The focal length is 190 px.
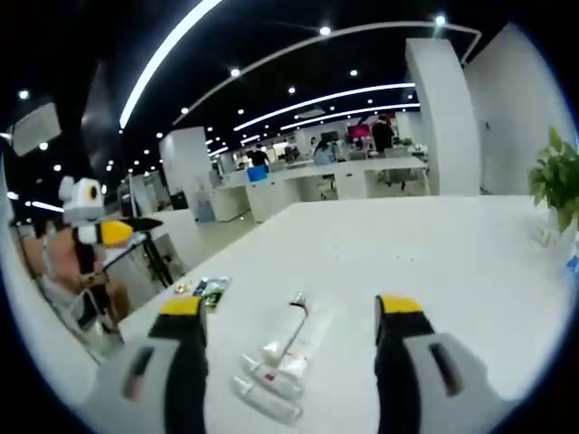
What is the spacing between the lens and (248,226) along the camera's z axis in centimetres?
329.3

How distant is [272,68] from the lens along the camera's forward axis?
8.954 feet

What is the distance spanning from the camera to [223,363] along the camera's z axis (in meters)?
0.260

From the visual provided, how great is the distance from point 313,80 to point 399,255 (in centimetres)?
433.6

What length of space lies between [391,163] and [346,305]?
8.334 ft

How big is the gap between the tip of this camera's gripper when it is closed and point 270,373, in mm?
208

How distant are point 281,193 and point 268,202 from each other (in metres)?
0.330

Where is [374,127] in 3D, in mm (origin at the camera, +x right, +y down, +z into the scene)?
(1868, -1948, 3597)

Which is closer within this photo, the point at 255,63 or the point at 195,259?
the point at 195,259

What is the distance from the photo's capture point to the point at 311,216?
93.4 cm

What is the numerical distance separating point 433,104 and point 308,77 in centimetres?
272.9

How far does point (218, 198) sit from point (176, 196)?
1.447 metres

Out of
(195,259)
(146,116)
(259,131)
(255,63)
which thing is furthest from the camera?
(259,131)

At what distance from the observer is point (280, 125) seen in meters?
5.464

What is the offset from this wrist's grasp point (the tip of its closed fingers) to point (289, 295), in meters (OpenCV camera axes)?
(-0.014, 0.138, 0.304)

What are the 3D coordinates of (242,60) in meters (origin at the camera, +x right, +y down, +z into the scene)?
(-0.782, -2.492, 2.201)

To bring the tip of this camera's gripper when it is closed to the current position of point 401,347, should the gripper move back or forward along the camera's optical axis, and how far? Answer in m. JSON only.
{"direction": "back", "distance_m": 0.080}

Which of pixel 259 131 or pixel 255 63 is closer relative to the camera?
pixel 255 63

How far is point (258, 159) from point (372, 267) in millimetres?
5093

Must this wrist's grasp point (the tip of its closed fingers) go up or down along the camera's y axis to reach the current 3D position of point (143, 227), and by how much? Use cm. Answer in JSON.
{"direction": "up", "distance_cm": 3.5}

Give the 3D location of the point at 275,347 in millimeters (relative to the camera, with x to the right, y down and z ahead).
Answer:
(-28, 238, 280)

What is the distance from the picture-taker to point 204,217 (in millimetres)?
4222

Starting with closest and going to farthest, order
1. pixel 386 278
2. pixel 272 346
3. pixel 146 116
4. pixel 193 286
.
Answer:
pixel 272 346 < pixel 386 278 < pixel 193 286 < pixel 146 116

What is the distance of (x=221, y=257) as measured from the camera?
0.709 m

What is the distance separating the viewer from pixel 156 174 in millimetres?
4550

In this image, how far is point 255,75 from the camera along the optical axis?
2.884 m

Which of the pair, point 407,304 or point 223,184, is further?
point 223,184
